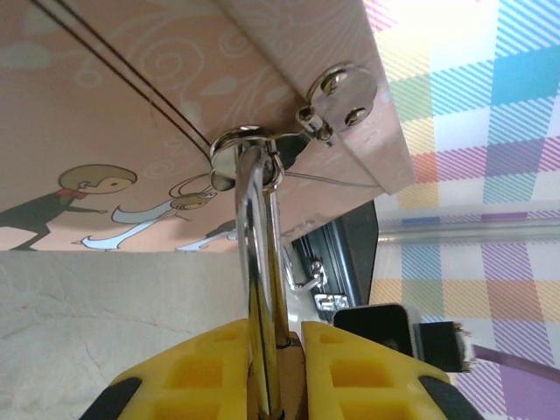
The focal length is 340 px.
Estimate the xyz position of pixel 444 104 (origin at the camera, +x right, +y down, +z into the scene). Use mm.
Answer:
(289, -181, 581)

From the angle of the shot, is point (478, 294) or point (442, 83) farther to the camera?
point (478, 294)

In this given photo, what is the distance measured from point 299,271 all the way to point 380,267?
1.678 ft

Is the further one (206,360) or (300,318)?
(300,318)

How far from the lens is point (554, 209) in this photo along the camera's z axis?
72.6cm

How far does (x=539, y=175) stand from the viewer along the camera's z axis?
2.170 feet

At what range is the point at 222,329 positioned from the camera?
84mm

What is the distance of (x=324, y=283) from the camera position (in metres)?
0.404

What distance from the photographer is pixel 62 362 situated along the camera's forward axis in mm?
153

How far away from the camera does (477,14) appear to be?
1.517ft

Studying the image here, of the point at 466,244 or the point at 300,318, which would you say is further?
the point at 466,244

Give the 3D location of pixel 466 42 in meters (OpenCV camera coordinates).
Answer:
(0.279, -0.245, 0.494)

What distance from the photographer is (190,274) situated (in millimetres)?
236

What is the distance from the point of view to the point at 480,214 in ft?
2.584

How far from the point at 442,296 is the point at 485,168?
294mm

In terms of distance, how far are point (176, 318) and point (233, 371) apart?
0.169m

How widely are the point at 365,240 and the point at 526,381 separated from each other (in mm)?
461
